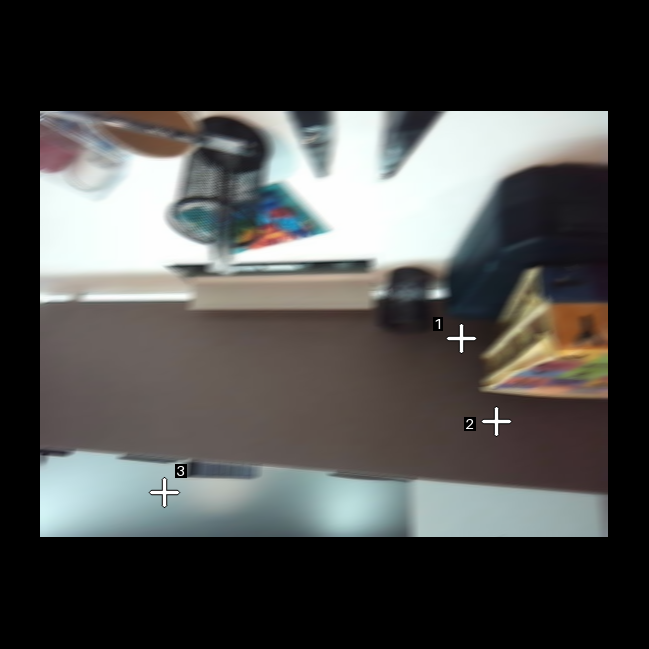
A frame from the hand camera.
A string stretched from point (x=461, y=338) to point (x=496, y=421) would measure 148 mm.
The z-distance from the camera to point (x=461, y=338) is 714 mm.
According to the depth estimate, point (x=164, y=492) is 5029 mm from the camera.
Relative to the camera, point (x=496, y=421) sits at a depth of 660 mm.
